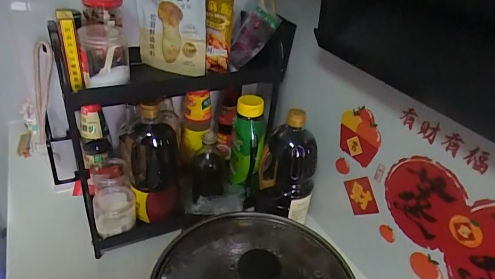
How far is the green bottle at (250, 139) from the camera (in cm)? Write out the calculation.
Edge pixels: (251, 94), (243, 184)
Actual span ≈ 18.9 cm
Span in the image = sqrt((251 - 243)^2 + (184 - 94)^2) = 90 px
Focal length ≈ 360 px
Depth = focal length * actual span / span in the image = 360 * 18.9 / 90 = 75.6 cm
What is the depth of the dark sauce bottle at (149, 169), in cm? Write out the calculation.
Edge pixels: (139, 104), (167, 217)
Actual span ≈ 22.2 cm
Span in the image = sqrt((167 - 139)^2 + (217 - 104)^2) = 116 px
Depth = focal length * actual span / span in the image = 360 * 22.2 / 116 = 68.9 cm
